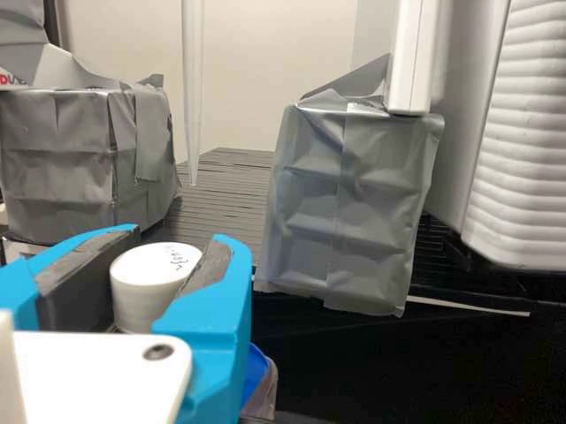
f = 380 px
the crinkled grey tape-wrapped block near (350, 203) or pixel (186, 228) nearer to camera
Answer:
The crinkled grey tape-wrapped block near (350, 203).
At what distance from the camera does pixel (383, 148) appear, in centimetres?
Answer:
20.6 cm.
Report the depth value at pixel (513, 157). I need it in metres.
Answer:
0.187 m.
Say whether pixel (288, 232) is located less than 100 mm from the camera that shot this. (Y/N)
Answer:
N.
